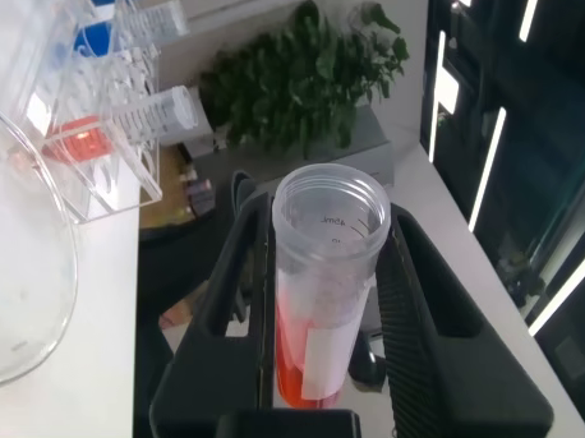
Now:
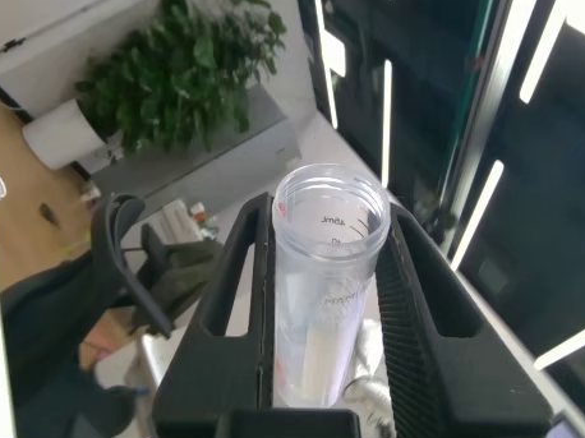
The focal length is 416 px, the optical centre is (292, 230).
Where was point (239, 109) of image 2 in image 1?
[345, 125]
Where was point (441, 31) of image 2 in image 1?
[572, 85]
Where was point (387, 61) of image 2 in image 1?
[502, 108]
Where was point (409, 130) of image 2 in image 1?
[511, 182]
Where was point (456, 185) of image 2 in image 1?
[552, 250]
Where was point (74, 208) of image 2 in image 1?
[173, 185]
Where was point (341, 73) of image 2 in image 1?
[450, 111]
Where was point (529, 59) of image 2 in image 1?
out of view
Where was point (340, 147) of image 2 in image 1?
[435, 183]
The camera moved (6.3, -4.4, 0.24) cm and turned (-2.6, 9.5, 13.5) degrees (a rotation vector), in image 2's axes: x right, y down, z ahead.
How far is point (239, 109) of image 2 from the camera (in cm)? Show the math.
Same point in image 1: (345, 125)
Lens distortion: small
Corrected for the turn = (345, 125) rotated by (2.6, -9.5, -13.5) degrees = (248, 104)
Parallax in x = 248 - 239 = 9 px, too small to triangulate
Depth by eye ~ 301.3 cm
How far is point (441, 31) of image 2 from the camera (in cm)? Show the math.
Same point in image 1: (572, 85)
Lens distortion: small
Corrected for the turn = (572, 85) rotated by (2.6, -9.5, -13.5) degrees = (446, 27)
Parallax in x = 446 - 441 = 5 px, too small to triangulate
Depth by eye ~ 356.6 cm
